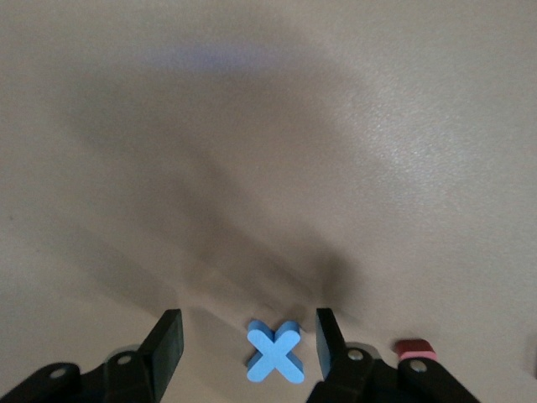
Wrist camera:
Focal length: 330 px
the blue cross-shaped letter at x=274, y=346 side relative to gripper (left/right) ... Right.
